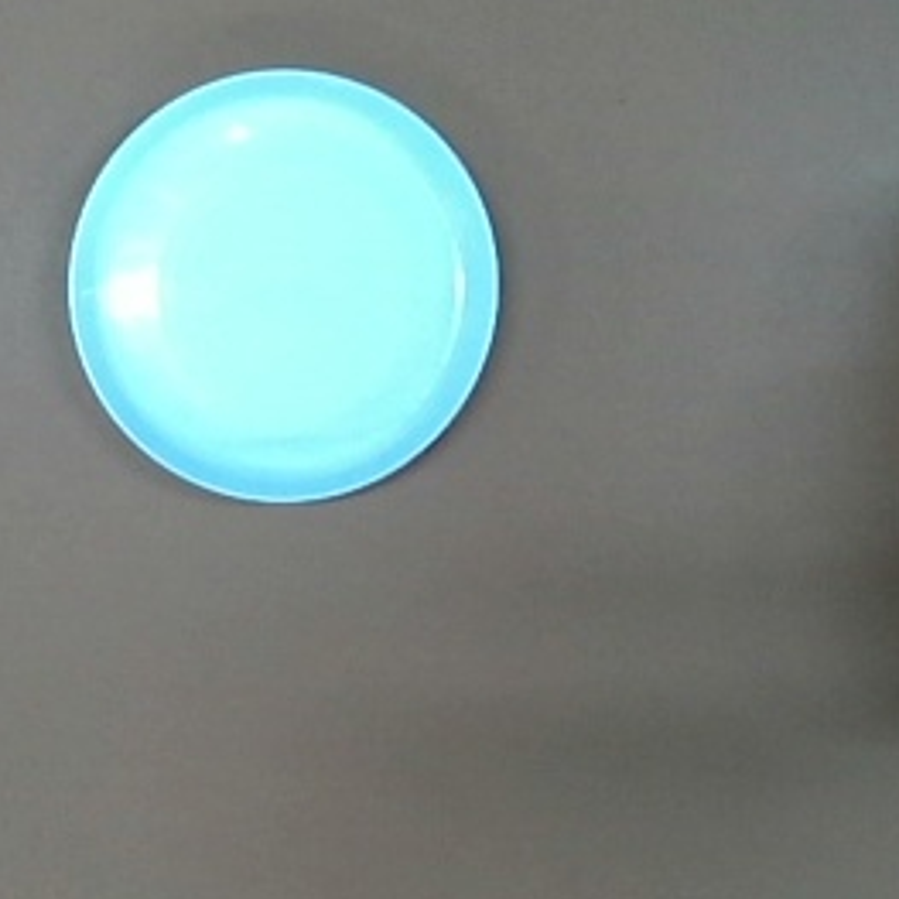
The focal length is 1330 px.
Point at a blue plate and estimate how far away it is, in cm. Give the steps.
Position in the image: (285, 285)
Edge pixels: (189, 476), (380, 94)
Size in the image = √((380 - 189)² + (476 - 94)²) = 427 px
True size ≈ 18.5 cm
Distance = focal length · true size / size in the image = 1330 · 18.5 / 427 = 57.6 cm
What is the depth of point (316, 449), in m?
0.59
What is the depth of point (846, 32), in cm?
57.9
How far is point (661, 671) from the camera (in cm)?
60.2
